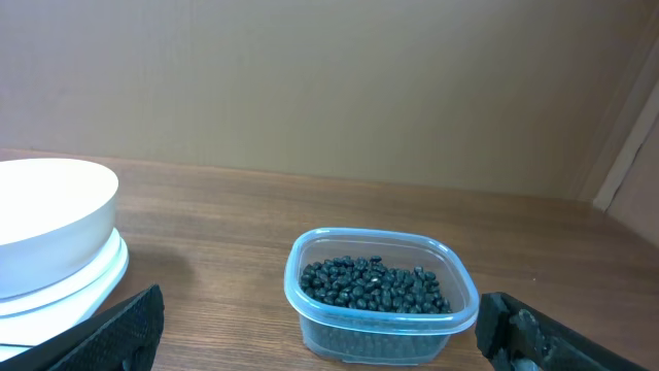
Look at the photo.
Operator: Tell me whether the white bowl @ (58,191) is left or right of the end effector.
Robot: Left.
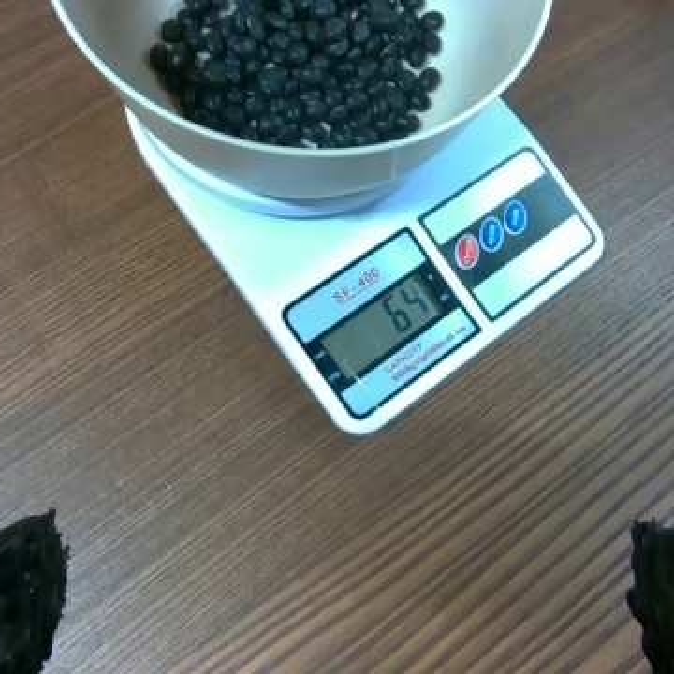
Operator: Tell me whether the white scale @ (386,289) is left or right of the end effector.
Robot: Right.
